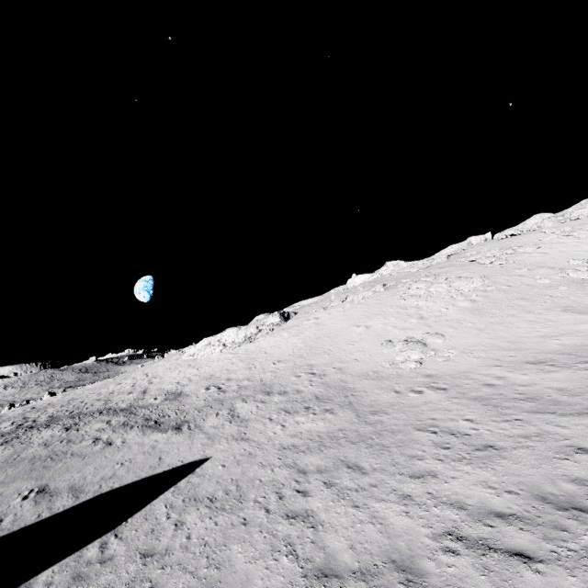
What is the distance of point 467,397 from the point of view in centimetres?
1358

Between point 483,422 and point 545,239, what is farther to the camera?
point 545,239

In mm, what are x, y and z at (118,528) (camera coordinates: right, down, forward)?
(-5807, 7747, 9703)

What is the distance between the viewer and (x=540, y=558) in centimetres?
596

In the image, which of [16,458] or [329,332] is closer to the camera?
[16,458]

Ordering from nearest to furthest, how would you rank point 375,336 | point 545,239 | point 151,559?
1. point 151,559
2. point 375,336
3. point 545,239

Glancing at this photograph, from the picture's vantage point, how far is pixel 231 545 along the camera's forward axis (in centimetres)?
815

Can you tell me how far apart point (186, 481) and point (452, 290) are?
26.4 meters

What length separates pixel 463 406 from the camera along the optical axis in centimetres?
1284

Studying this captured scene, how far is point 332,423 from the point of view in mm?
14273

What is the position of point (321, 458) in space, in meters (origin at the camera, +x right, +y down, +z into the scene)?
(1.06, 6.48, 11.55)

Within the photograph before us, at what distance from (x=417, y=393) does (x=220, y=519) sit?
10637mm

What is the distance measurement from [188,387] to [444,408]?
20255 millimetres

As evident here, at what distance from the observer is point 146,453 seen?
48.2 feet

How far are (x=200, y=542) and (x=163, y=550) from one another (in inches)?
42.7

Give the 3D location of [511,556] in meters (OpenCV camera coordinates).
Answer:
(4.55, 5.49, 6.15)

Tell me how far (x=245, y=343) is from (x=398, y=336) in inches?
741

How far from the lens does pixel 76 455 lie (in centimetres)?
1562

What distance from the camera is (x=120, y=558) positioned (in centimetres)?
845

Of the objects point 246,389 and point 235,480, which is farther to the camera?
point 246,389

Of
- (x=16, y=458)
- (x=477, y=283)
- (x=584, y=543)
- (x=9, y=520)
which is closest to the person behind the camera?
(x=584, y=543)

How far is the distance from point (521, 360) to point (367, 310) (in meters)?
16.3

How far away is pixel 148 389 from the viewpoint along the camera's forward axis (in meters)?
28.7
